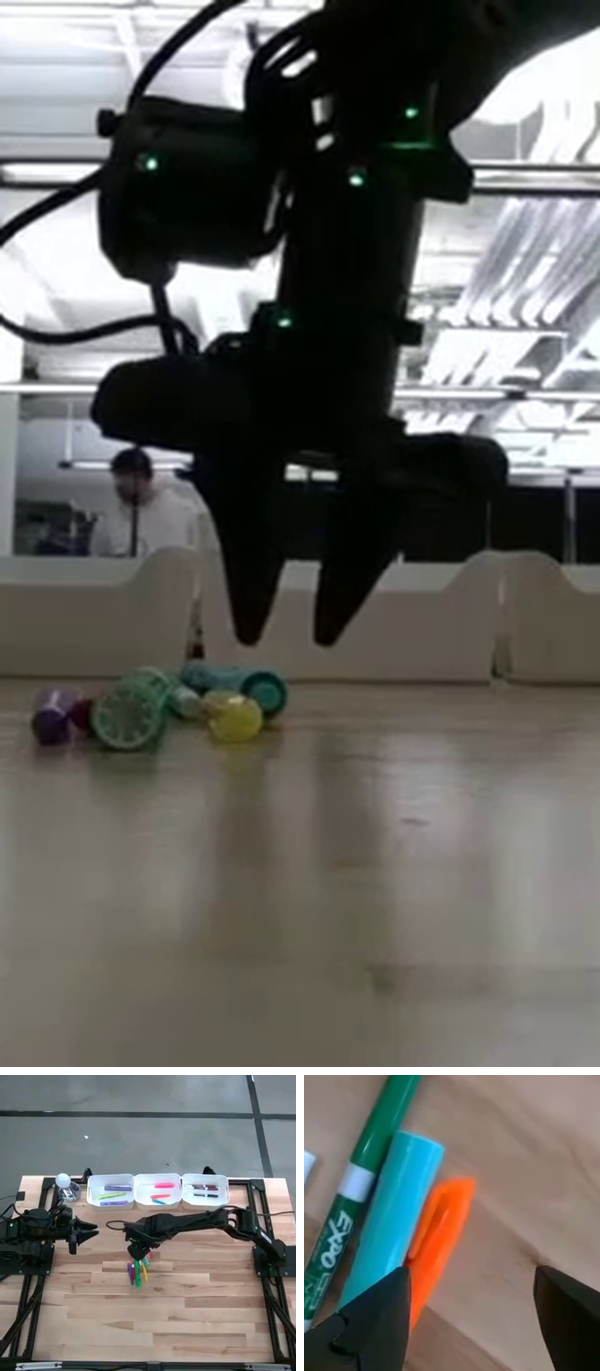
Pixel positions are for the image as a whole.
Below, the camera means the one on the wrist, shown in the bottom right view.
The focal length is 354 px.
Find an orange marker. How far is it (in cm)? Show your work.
Location: (436, 1246)
Edge pixels: (412, 1243), (448, 1258)
Span in the image = sqrt((448 - 412)^2 + (1258 - 1243)^2) = 39 px
Physical span: about 1.4 cm
Depth = focal length * physical span / span in the image = 354 * 1.4 / 39 = 12.7 cm
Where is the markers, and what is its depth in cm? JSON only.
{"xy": [397, 1196], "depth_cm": 12.0}
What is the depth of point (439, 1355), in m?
0.140
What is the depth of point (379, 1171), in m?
0.126
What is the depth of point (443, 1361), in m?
0.140
